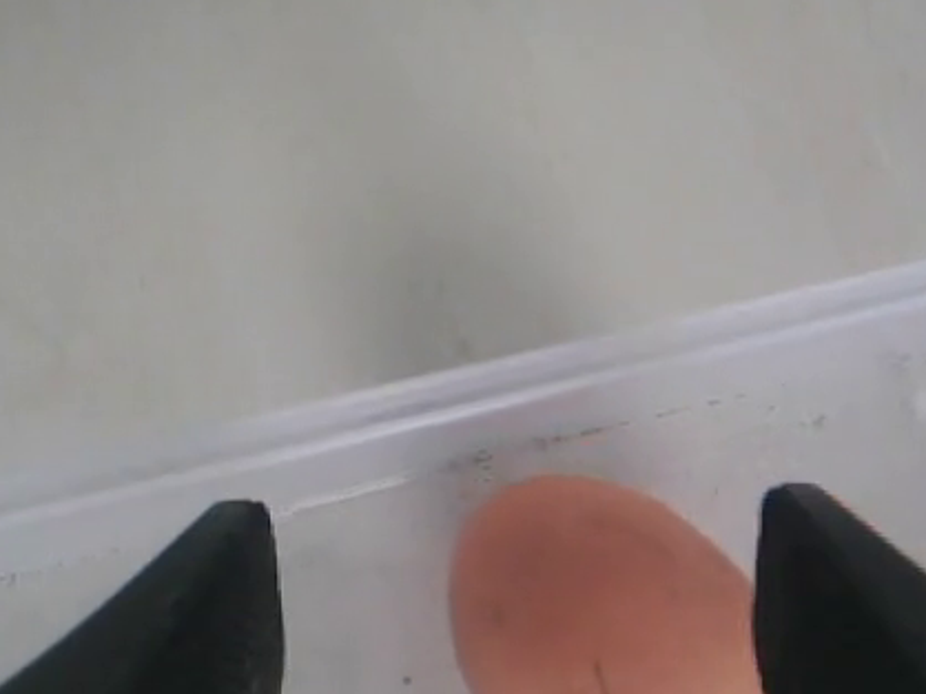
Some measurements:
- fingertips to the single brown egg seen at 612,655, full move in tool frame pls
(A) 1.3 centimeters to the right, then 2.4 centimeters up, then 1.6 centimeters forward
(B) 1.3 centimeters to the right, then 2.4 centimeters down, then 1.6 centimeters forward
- (B)
